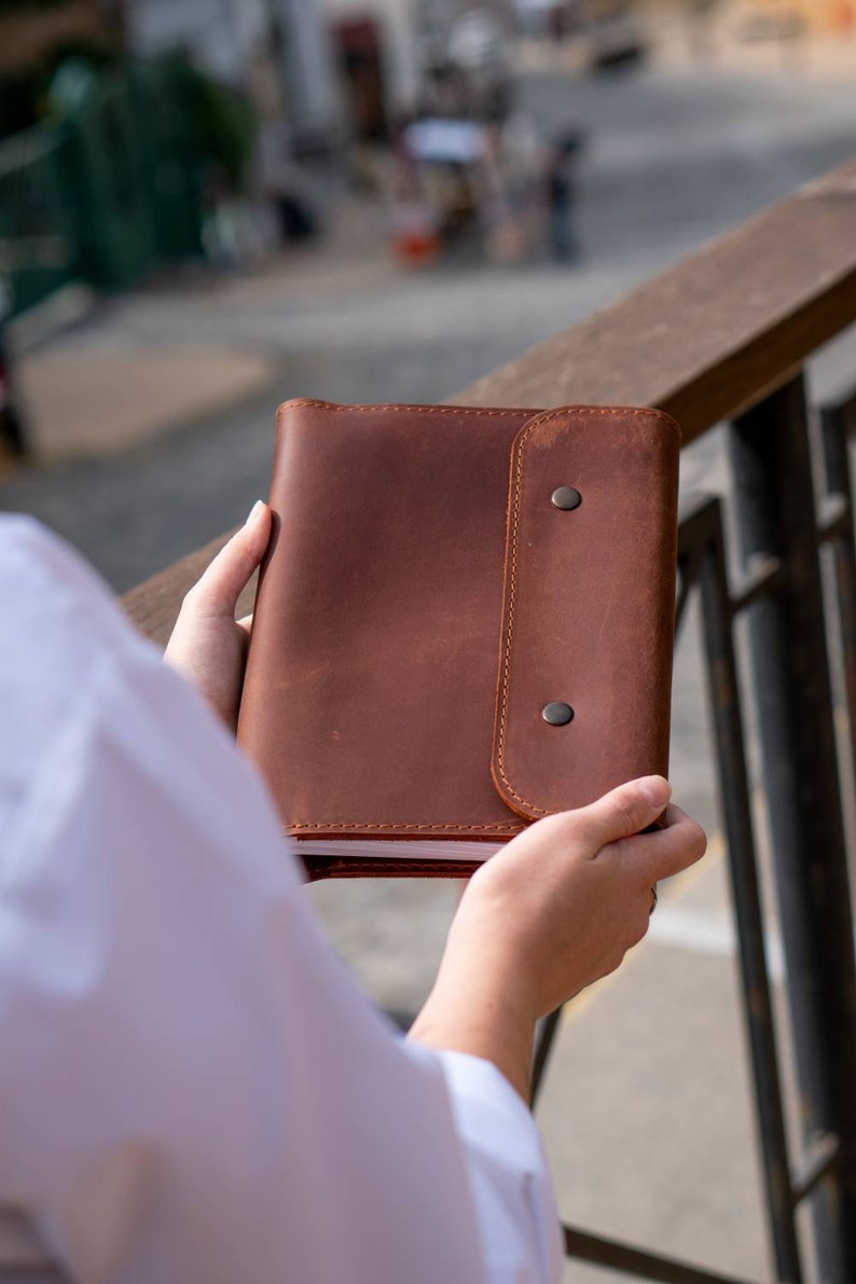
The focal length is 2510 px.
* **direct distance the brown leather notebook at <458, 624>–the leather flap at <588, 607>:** 5.6 cm
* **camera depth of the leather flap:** 108.1 cm
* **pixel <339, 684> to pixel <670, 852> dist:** 16.6 cm
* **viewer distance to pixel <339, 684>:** 107.0 cm
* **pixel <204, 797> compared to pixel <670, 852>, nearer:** pixel <204, 797>
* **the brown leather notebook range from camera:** 108.6 cm
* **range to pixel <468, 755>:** 105.7 cm
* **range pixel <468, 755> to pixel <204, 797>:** 32.8 cm
